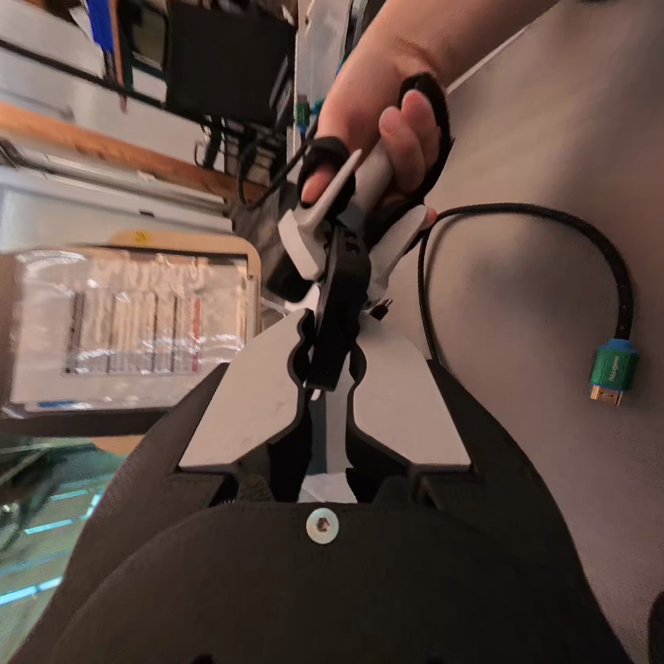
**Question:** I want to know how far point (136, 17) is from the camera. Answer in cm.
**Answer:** Close to 165.0 cm.

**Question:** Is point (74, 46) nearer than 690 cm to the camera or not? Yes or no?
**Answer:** yes

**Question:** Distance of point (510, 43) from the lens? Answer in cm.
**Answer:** I'd estimate 26.1 cm.

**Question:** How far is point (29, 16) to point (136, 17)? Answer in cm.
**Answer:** About 402.2 cm.

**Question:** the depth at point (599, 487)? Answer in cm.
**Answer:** Roughly 19.5 cm.

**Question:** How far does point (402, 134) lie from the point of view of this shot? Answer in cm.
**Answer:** Around 15.5 cm.

